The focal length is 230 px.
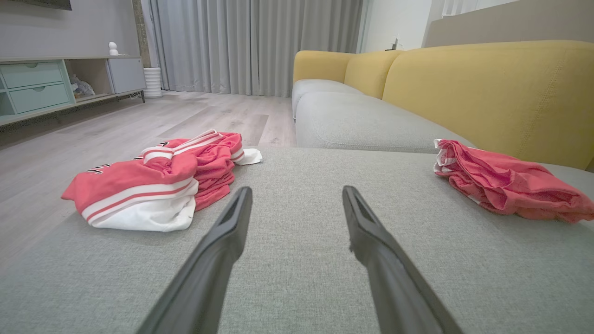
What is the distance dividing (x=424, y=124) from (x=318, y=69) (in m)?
2.218

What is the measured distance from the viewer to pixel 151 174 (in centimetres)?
24.2

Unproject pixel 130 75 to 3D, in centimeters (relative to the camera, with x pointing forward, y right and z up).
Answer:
(234.8, -178.2, 108.1)

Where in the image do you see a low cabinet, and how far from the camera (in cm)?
(46,87), 150.4 cm

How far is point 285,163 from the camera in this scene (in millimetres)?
401

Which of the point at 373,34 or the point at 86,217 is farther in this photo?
the point at 373,34

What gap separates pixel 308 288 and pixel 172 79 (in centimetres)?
427.7

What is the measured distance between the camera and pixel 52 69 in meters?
1.527

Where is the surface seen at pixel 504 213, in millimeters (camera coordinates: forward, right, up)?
(278, 265, -47)

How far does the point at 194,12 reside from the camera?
321.0 cm

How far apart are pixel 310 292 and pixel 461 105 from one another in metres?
1.021

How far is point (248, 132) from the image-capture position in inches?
73.17

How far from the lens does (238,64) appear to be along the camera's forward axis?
11.611 ft

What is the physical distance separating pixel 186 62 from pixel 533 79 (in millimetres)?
4054

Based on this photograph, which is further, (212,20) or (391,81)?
(212,20)

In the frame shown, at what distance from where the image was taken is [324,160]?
42.2 centimetres

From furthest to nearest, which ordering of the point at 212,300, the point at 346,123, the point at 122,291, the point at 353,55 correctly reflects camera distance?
the point at 353,55 > the point at 346,123 > the point at 122,291 > the point at 212,300

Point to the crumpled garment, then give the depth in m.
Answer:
(158, 186), 0.241 m

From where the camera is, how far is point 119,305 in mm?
173
